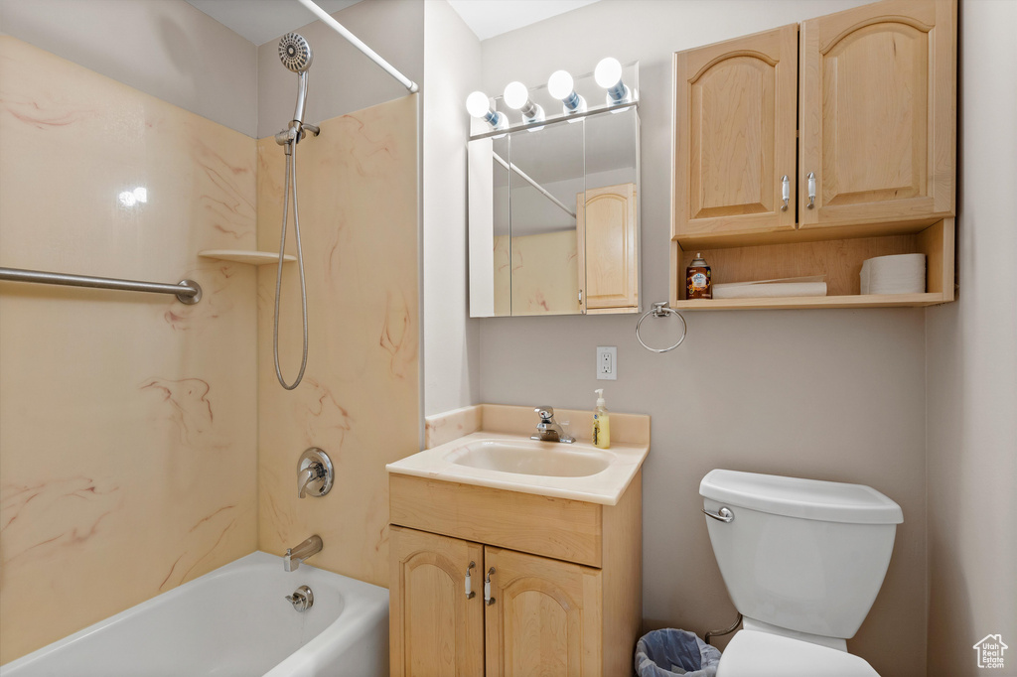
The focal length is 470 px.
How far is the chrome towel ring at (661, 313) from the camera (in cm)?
154.4
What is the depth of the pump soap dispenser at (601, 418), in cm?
152.0
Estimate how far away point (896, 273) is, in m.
1.164
